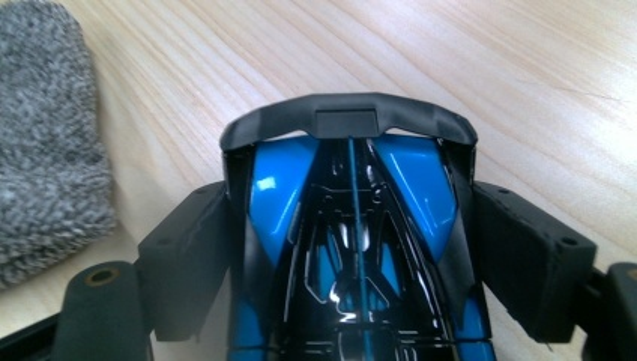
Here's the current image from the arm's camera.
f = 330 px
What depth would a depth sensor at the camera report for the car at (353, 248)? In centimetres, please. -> Approximately 7.2 centimeters
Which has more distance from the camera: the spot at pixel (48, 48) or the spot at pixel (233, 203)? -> The spot at pixel (48, 48)
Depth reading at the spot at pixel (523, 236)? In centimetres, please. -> Approximately 6.7 centimeters
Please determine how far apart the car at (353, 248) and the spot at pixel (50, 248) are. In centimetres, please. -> Approximately 9.1 centimeters
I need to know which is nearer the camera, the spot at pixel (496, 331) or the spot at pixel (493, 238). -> The spot at pixel (493, 238)
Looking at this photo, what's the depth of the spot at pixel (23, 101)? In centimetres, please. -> Approximately 11.2 centimeters
